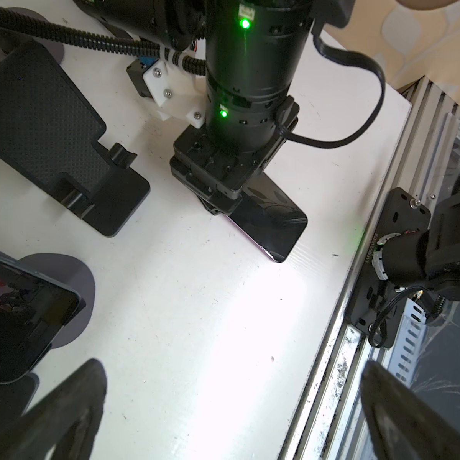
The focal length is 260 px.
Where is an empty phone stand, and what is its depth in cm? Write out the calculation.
Pixel: (33, 119)
Edge pixels: (25, 177), (86, 100)
Size in pixels = √((86 - 25)² + (177 - 100)²) = 98 px
Physical size ≈ 6.8 cm
Distance from the camera = focal length × physical size / size in pixels = 260 × 6.8 / 98 = 18.0 cm
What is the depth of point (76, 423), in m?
0.080
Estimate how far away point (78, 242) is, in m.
0.259
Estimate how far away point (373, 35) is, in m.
0.430
